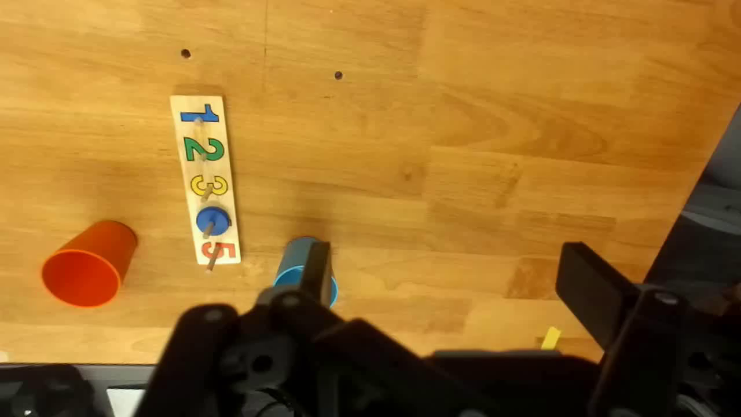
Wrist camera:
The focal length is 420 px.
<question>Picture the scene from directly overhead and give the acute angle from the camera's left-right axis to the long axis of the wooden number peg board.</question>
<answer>87 deg</answer>
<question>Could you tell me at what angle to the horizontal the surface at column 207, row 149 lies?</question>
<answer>1 deg</answer>
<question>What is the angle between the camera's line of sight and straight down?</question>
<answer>28 deg</answer>
